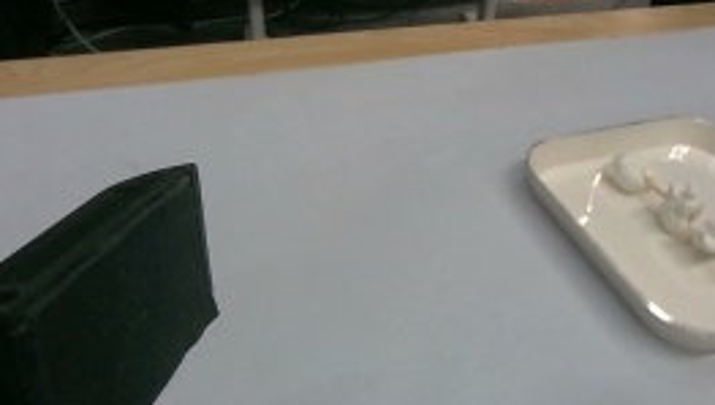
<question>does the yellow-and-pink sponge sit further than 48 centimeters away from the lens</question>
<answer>not found</answer>
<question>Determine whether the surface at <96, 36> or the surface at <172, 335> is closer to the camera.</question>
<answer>the surface at <172, 335></answer>
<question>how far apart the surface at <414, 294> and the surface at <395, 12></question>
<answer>191.2 centimeters</answer>
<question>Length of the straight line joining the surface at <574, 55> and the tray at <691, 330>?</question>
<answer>29.4 centimeters</answer>
